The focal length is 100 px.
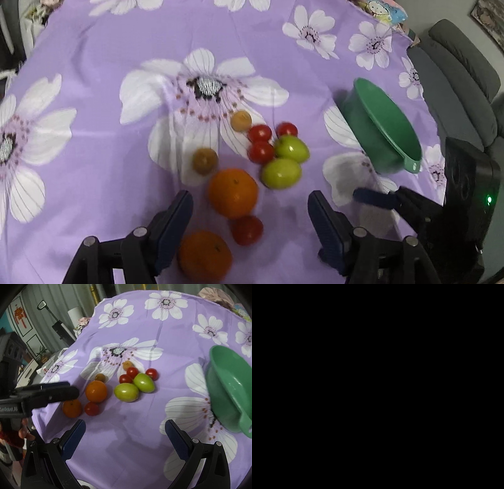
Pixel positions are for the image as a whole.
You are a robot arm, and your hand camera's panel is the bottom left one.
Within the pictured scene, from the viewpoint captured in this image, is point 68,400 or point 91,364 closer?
point 68,400

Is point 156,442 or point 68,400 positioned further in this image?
point 156,442

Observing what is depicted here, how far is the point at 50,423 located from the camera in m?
0.157

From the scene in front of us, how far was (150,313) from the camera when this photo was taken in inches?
15.77

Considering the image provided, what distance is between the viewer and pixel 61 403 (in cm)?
18.0

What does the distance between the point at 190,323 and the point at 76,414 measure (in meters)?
0.620

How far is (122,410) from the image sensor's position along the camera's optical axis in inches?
7.18

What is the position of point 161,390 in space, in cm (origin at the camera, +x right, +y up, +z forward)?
(7.3, 0.3, 18.6)

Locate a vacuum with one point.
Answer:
[61, 329]

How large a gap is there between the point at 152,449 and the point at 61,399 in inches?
5.75

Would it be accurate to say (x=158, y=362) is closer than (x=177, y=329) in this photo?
Yes

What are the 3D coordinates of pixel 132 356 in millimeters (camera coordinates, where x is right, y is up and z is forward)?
(18, 94, 242)

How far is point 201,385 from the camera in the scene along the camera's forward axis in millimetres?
139

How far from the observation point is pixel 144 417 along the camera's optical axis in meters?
0.164

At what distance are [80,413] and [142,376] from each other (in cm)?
15.0

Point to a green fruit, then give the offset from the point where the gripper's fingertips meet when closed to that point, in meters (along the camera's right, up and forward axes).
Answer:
(126, 392), offset (0.000, 0.036, 0.043)

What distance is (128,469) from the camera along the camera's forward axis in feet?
0.367

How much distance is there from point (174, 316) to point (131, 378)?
47.7 cm

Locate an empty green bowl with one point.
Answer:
(228, 385)

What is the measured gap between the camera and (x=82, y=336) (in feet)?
1.615
